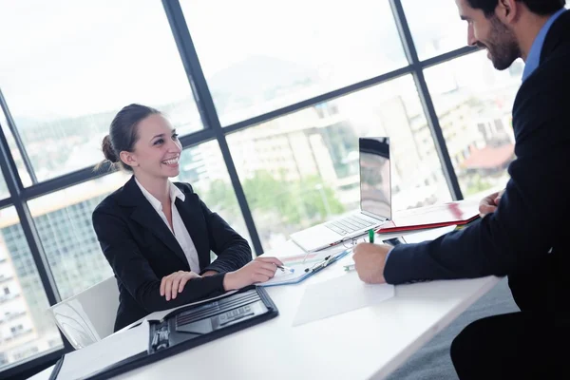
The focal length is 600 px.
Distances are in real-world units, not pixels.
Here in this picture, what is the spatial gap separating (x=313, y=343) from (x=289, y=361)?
76 mm

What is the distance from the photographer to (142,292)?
2000mm

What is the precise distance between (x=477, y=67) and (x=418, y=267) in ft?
10.6

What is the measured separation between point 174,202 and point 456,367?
1.52 meters

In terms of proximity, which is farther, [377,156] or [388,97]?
[388,97]

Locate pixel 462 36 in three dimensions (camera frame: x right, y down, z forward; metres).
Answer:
(1.23, -1.07, 4.20)

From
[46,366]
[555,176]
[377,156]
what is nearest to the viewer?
[555,176]

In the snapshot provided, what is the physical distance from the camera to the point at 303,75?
409cm

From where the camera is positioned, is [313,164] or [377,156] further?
[313,164]

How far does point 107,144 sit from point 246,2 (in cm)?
179

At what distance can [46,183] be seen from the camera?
12.2 ft

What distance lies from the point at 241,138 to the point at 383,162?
2.02 m

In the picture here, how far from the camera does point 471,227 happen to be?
1.30 metres

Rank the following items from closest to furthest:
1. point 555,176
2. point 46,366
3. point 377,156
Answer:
point 555,176, point 377,156, point 46,366

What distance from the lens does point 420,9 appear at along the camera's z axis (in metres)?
4.19

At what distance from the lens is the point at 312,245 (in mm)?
2166

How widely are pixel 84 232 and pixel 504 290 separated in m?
2.50

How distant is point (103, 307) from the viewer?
7.43 feet

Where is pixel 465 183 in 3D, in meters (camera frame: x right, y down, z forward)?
(1.27, -0.04, 4.25)

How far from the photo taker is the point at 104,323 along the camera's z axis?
2.24 meters

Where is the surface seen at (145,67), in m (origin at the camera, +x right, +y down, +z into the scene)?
(-0.89, -0.78, 3.86)

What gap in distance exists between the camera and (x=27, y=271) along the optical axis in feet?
12.2

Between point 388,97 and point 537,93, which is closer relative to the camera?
point 537,93
